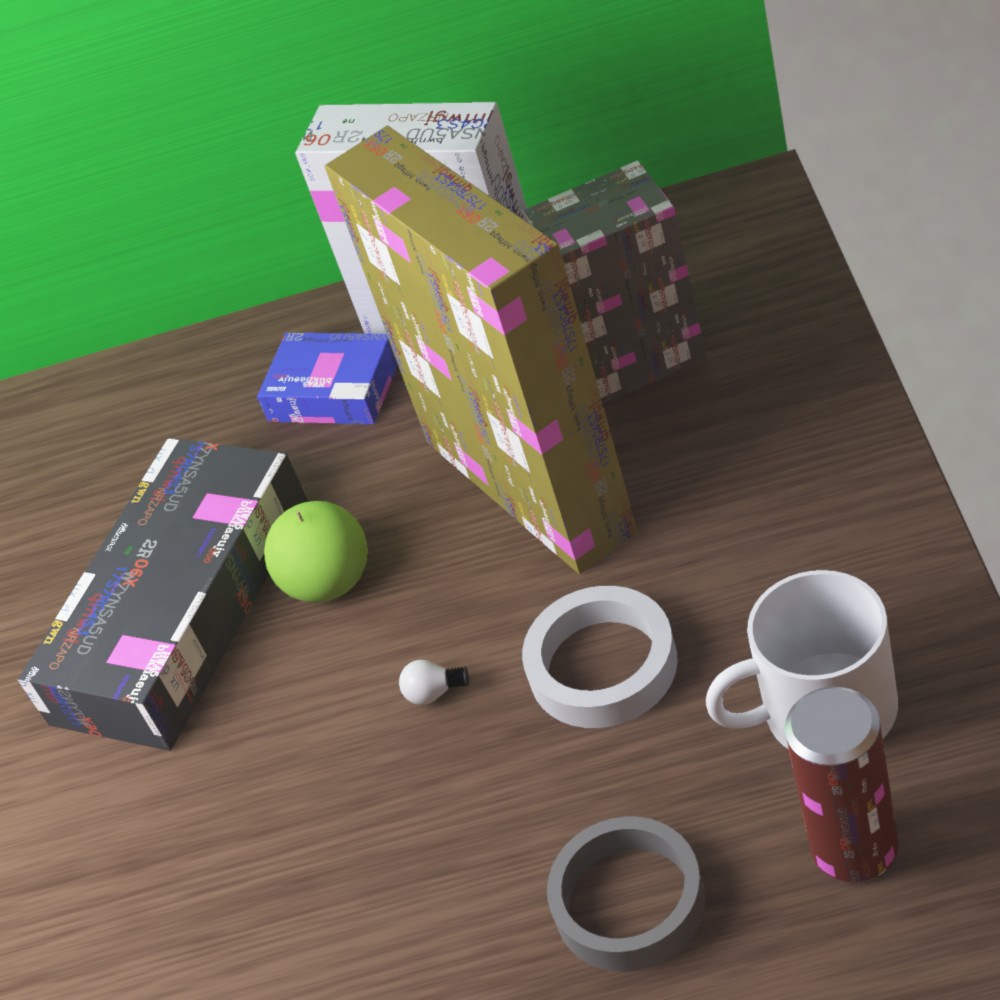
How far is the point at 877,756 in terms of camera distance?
1.103 m

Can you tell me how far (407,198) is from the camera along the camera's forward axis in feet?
4.195

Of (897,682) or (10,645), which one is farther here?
(10,645)

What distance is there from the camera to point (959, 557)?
1.329 metres

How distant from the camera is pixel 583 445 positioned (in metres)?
1.326

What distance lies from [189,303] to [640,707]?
70.0 centimetres

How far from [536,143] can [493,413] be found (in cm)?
47.1

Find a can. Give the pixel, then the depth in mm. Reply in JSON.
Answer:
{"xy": [843, 783], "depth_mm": 1102}

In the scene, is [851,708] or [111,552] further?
[111,552]

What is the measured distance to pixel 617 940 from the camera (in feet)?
3.829

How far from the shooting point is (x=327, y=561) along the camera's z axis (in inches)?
54.69

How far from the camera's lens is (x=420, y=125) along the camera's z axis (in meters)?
1.454

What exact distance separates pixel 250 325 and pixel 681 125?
0.422 metres

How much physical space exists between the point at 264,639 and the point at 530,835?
0.276 metres

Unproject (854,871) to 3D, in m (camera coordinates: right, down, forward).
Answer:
(0.210, 0.221, 1.169)

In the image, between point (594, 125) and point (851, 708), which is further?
point (594, 125)

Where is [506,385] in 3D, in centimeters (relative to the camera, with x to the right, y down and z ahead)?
(0.4, -7.5, 128.1)

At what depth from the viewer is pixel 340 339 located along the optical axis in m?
1.581
